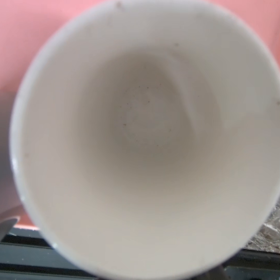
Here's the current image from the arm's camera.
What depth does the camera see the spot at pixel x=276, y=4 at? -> 129 millimeters
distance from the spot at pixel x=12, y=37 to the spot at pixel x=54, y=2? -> 40 millimeters
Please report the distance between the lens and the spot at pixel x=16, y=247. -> 184 millimeters
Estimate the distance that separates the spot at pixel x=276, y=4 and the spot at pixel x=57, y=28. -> 178 millimeters
